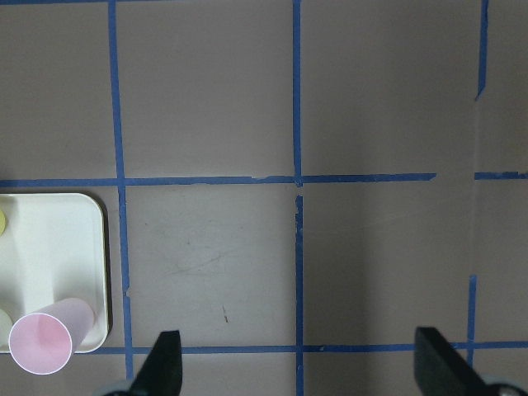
Prompt: Should the hand be moved left or right to match up with the pink cup?
Response: left

Prompt: How far in front of the end effector tip, along its axis, is the pink cup? A rough figure will do. Don't use digits.
Response: twelve inches

